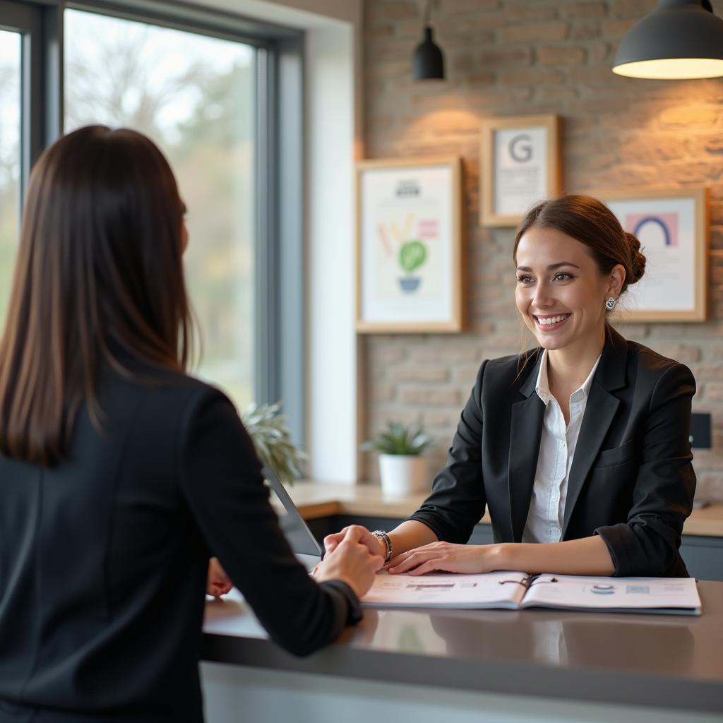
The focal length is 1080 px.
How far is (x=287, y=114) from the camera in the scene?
15.4 feet

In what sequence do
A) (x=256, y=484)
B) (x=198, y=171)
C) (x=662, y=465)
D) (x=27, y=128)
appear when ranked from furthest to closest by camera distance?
(x=198, y=171)
(x=27, y=128)
(x=662, y=465)
(x=256, y=484)

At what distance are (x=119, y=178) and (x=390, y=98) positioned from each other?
3435mm

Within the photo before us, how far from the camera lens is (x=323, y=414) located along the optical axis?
4.69 meters

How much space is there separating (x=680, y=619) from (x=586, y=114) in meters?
2.94

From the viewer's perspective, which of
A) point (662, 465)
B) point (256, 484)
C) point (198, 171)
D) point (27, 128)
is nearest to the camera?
point (256, 484)

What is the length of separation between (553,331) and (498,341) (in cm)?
205

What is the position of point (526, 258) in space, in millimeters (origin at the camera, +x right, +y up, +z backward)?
(361, 225, -2361)

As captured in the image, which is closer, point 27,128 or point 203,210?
point 27,128

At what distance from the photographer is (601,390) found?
2.30m

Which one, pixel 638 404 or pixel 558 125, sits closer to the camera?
pixel 638 404

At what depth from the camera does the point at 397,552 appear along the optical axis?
211 cm

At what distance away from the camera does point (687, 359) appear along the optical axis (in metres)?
4.03

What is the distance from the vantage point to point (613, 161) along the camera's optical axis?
13.6 ft

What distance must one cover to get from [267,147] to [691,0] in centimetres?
209

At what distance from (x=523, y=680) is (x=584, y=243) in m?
1.23

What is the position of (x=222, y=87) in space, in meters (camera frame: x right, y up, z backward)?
(-0.58, 1.15, -4.50)

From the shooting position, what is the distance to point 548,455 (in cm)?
236

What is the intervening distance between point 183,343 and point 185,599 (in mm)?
317

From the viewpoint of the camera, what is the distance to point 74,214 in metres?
1.27

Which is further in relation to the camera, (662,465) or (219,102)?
(219,102)

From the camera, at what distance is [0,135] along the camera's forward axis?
144 inches

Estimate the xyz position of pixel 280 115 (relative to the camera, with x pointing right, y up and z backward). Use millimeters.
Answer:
(-354, 1078, -4719)
